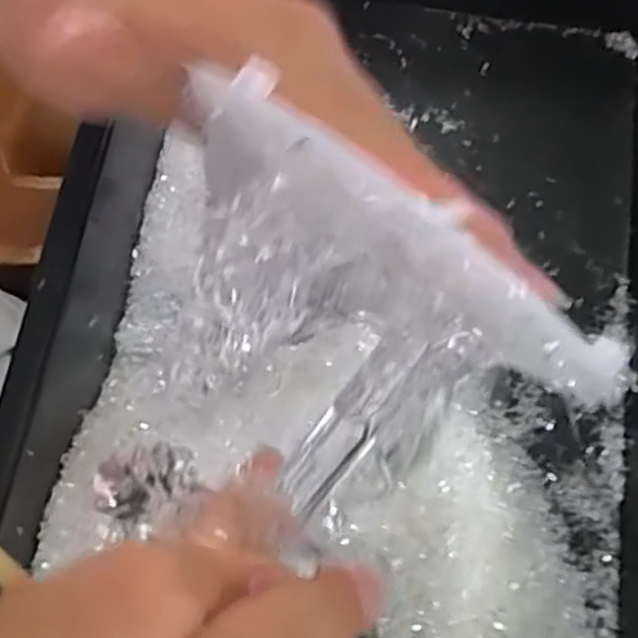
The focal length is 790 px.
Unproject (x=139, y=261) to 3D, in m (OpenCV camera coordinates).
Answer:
(-0.088, -0.028, 0.379)

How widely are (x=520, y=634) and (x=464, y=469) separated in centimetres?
6.8

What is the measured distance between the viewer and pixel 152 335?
0.377m

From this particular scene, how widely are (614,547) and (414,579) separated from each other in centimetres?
9.4

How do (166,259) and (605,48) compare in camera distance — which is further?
(605,48)

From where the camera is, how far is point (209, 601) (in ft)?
0.495

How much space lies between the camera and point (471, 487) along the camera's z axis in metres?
0.343

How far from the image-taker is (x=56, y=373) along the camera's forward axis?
0.365 metres

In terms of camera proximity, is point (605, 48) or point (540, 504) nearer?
point (540, 504)

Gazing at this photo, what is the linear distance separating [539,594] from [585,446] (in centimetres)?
7.3

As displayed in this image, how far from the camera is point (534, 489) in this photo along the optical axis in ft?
1.205

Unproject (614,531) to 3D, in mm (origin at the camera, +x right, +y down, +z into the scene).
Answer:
(131, 95, 365)

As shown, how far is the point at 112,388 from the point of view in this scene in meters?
0.364

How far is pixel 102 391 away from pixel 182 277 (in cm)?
6.7

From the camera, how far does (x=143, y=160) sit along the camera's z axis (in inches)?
15.39

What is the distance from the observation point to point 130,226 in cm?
38.0

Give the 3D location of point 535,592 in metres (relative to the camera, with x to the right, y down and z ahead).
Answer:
(0.090, 0.114, 0.341)

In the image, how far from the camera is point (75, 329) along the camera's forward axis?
0.372 metres

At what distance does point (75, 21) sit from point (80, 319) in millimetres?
195

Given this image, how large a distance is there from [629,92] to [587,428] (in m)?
0.193
